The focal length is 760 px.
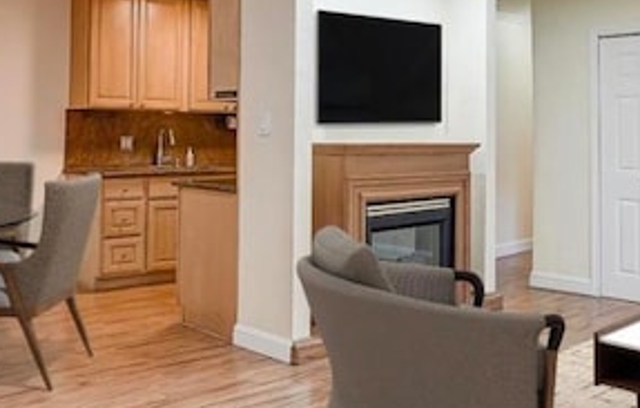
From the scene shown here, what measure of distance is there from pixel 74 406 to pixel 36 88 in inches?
127

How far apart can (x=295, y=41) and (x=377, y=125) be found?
1.11 metres

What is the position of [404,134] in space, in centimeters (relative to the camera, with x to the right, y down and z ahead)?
(57, -48, 515)

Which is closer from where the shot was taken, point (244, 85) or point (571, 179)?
point (244, 85)

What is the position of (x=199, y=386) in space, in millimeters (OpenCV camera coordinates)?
(-591, 885, 3772)

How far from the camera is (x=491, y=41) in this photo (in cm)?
532

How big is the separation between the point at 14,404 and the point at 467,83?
3567 millimetres

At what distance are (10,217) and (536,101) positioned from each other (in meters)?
4.25

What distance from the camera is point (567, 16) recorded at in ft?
19.9

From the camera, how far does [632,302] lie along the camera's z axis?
228 inches

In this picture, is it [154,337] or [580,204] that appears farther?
[580,204]

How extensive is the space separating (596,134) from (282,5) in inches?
120

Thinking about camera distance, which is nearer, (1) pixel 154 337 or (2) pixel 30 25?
(1) pixel 154 337

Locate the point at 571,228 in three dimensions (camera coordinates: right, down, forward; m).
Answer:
(2.00, 0.18, 6.17)

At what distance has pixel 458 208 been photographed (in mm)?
5038

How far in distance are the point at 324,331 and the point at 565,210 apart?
405 centimetres

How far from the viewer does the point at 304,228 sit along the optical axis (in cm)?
415

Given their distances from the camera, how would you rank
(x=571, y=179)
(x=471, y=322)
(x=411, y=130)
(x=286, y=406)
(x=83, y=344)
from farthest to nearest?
1. (x=571, y=179)
2. (x=411, y=130)
3. (x=83, y=344)
4. (x=286, y=406)
5. (x=471, y=322)

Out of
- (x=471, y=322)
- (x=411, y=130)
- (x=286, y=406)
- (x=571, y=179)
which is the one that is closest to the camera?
(x=471, y=322)

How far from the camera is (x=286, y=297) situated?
4170 mm

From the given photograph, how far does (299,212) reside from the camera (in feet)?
13.5

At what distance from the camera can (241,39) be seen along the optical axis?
436 cm

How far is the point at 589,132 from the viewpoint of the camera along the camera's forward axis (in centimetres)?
599
